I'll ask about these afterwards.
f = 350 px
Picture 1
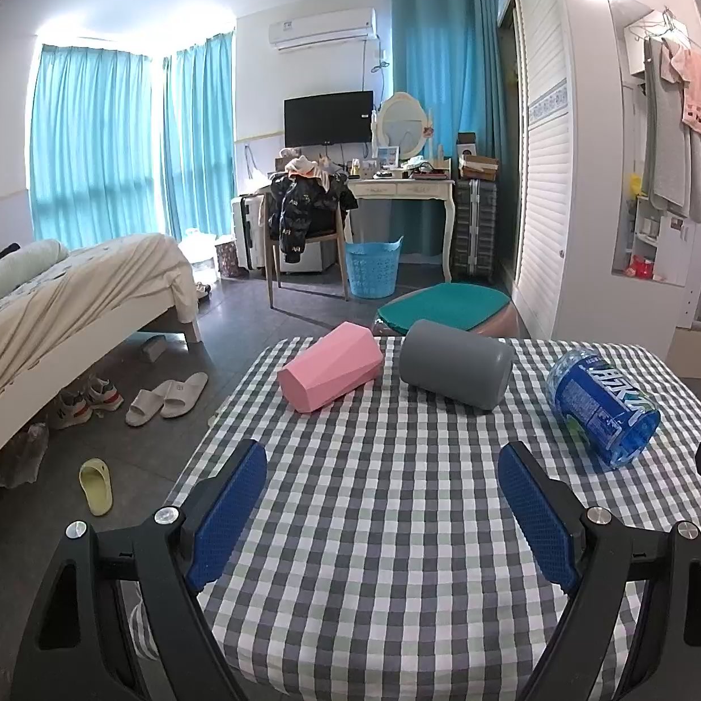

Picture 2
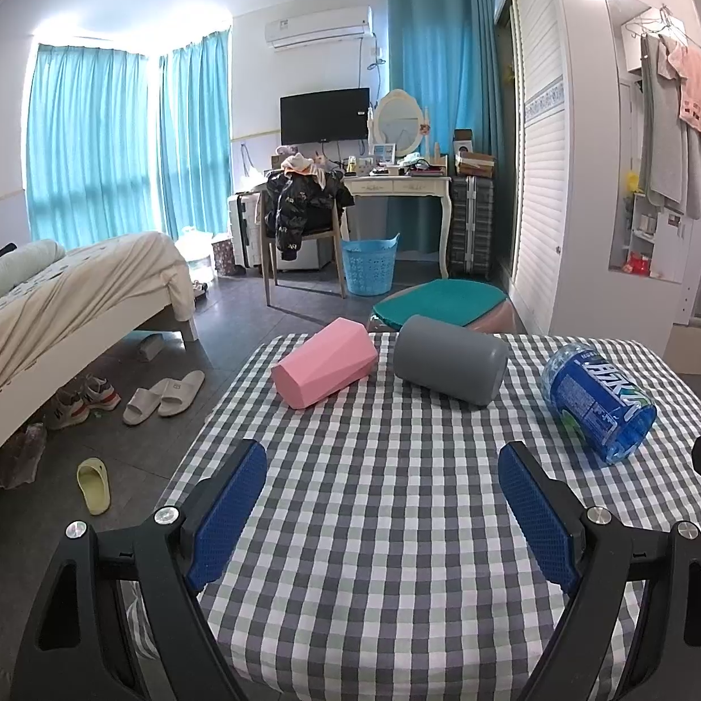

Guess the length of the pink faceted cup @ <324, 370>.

0.109 meters

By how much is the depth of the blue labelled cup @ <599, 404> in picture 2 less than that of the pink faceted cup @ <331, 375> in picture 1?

0.078 meters

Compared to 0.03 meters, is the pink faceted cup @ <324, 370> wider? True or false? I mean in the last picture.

true

